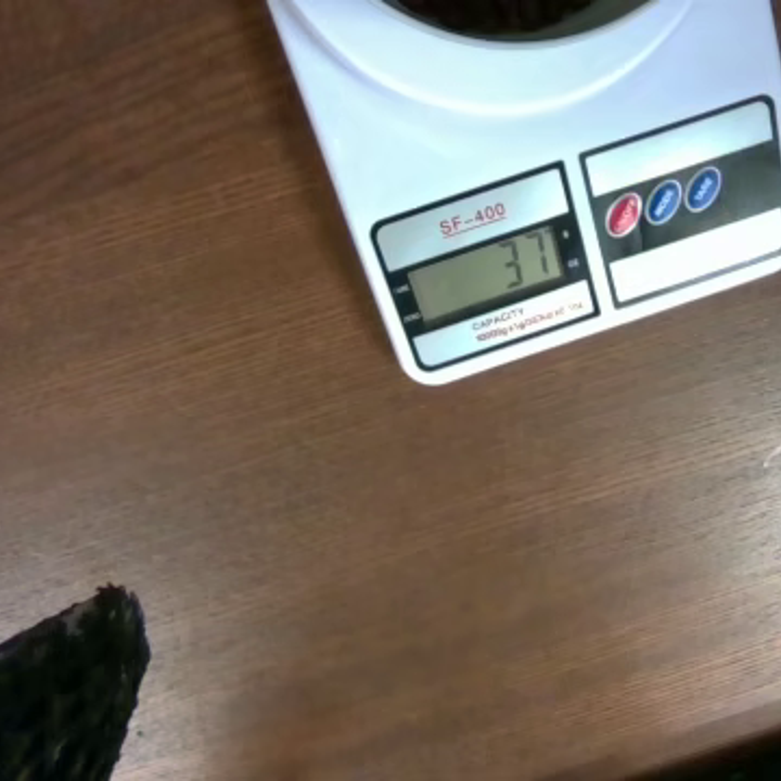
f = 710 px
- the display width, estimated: 0.019 metres
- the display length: 0.051 metres
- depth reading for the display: 0.244 metres
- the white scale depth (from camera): 0.233 metres
